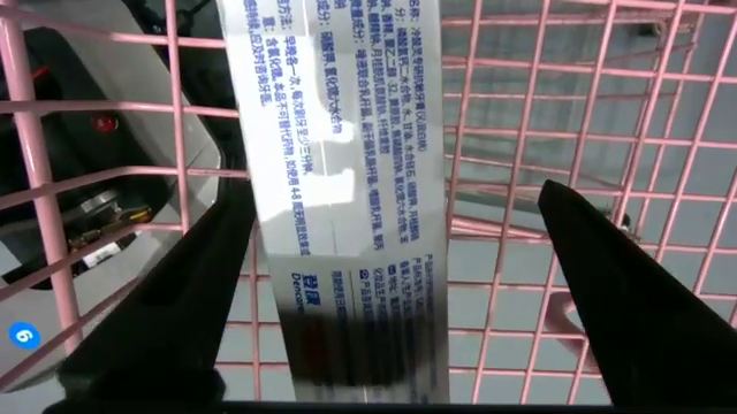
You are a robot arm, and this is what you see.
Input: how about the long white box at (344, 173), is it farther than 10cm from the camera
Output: no
